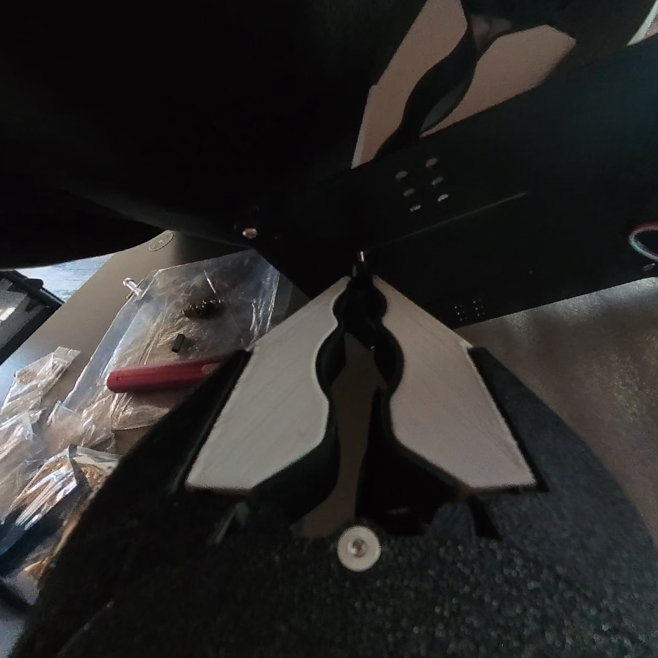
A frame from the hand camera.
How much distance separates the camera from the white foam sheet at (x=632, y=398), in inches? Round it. 6 inches or so.
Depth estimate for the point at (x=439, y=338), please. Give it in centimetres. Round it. Estimated at 10 centimetres.
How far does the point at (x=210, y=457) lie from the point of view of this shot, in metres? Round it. It's 0.07 metres away.
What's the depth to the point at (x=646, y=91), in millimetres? The depth is 89 millimetres.
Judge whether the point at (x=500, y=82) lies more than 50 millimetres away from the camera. yes
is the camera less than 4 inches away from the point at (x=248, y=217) no
